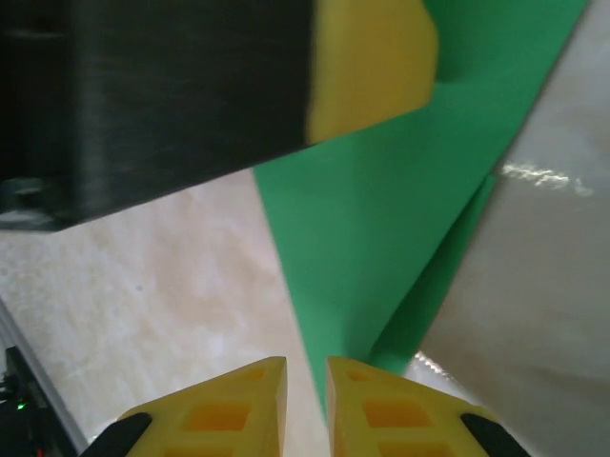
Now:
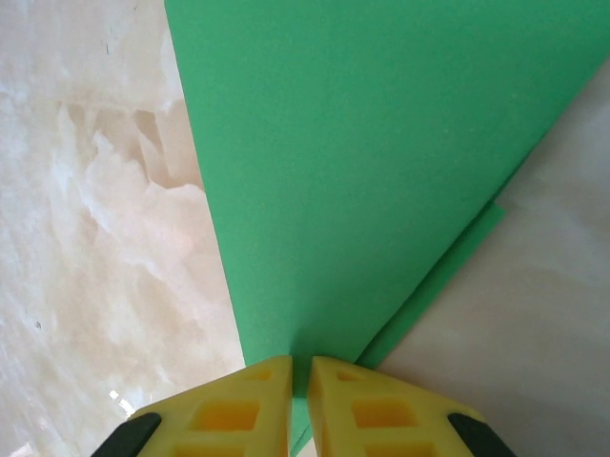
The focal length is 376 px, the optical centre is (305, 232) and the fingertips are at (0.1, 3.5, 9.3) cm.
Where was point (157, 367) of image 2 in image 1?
[236, 315]
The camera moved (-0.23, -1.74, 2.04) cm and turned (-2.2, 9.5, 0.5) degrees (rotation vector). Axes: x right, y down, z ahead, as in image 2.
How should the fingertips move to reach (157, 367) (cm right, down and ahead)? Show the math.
Same point in image 1: (236, 315)
Lens distortion: small
Corrected for the turn = (236, 315) rotated by (2.2, -9.5, -0.5) degrees = (170, 304)
Parallax in y = 304 - 367 = -63 px
Pixels from centre = 304 - 232 = 72 px
Depth = (focal length * move down - pixels from centre * move ahead) / parallax = (376 * (-1.74) - 72 * 2.04) / (-63) = (-654.24 - 146.88) / (-63) = -801.12 / (-63) = 12.7 cm
Right of the camera = (x - centre x) * depth / focal length = (157 - 305) * 12.7 / 376 = -5.0 cm
Down from the camera = (y - centre y) * depth / focal length = (367 - 232) * 12.7 / 376 = 4.6 cm
From the fingertips = (right, down, depth) - fingertips = (-5.0, 4.6, 12.7) - (0.1, 3.5, 9.3) = (-5.1, 1.1, 3.4) cm
Would closing now pinch that exact spot? no
